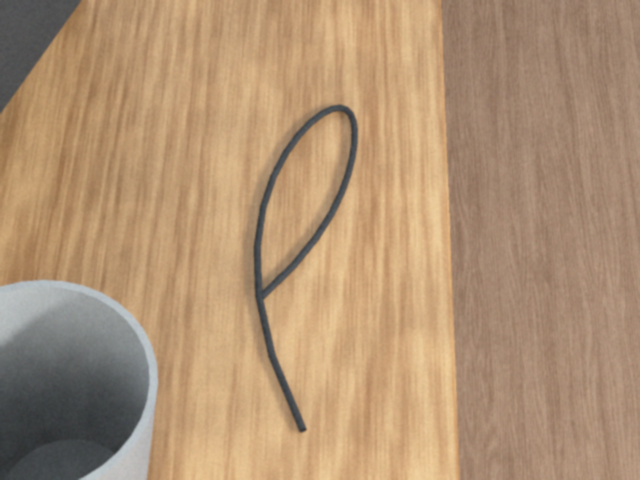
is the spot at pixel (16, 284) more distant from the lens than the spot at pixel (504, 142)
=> No
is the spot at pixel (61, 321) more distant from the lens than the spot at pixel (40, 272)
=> No
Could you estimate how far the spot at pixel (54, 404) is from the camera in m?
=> 0.573m
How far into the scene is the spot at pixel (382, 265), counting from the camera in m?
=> 0.653m
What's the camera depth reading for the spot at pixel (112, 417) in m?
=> 0.570m
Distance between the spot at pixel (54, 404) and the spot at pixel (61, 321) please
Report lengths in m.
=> 0.055m
